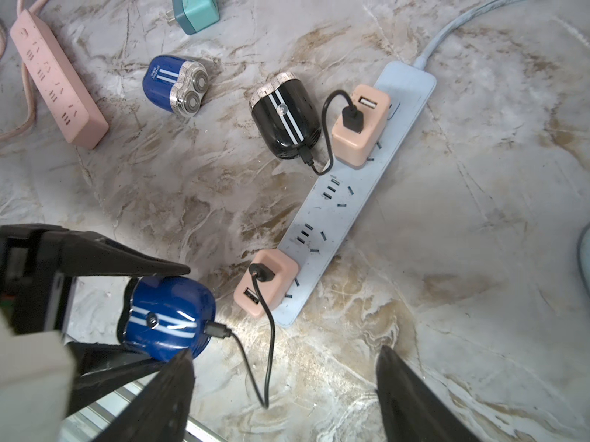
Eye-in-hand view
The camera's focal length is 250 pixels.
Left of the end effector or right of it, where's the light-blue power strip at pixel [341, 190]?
Should be right.
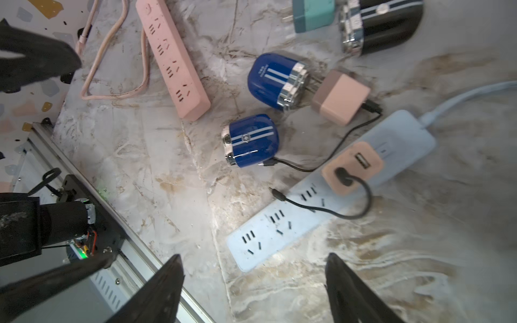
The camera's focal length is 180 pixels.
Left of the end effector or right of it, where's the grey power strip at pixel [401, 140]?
Should be right.
